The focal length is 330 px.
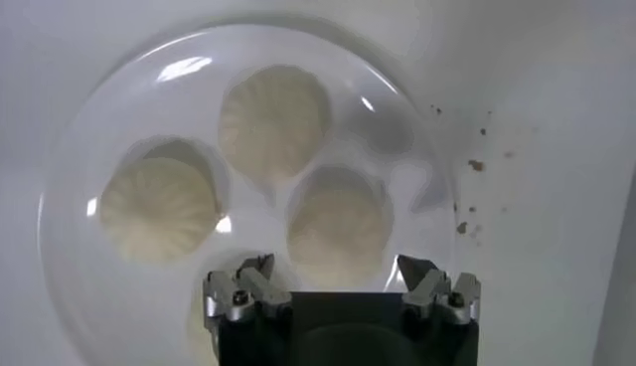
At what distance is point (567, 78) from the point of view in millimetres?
281

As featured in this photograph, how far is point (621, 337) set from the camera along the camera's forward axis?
30.2cm

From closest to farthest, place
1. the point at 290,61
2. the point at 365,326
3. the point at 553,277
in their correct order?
the point at 365,326, the point at 290,61, the point at 553,277

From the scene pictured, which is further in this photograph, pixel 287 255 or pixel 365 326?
pixel 287 255

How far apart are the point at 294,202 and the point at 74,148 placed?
0.167 metres

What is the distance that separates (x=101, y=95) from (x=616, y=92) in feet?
1.379

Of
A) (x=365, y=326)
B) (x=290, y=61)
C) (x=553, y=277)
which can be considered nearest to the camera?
(x=365, y=326)

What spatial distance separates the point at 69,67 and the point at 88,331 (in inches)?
8.07

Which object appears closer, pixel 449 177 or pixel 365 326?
pixel 365 326

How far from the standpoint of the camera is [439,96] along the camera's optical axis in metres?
0.273

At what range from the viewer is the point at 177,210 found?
22.6 cm

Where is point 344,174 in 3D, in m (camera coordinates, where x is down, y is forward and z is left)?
(-0.010, 0.266, -0.018)

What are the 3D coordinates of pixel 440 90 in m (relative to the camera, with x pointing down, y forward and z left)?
(-0.080, 0.272, -0.099)

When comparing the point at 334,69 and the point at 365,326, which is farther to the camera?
the point at 334,69

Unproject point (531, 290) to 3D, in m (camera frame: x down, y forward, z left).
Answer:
(0.093, 0.291, -0.187)

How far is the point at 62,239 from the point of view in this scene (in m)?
0.248

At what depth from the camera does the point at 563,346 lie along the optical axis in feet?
0.979

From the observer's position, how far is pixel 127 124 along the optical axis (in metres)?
0.244

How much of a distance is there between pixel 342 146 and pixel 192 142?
11.7 centimetres

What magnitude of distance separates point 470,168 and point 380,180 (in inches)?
3.15

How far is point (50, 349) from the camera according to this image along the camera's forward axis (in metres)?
0.258

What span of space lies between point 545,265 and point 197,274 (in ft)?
0.983

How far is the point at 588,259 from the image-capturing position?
294 mm
